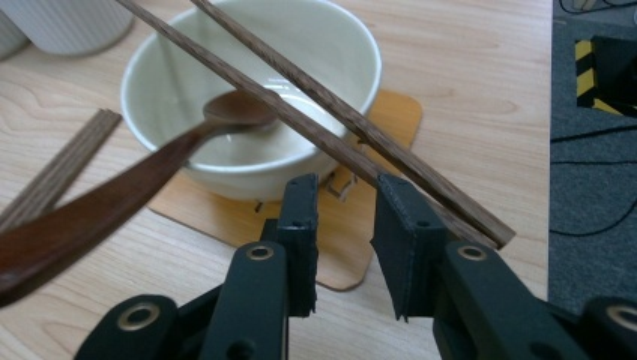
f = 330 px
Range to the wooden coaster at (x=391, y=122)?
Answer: Around 8.4 in.
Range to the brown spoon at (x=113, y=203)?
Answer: Around 3.5 in.
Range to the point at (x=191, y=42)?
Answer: Around 6.3 in.
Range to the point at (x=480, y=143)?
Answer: Around 8.1 in.
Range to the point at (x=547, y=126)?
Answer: Around 8.2 in.
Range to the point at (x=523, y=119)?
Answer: Around 8.4 in.
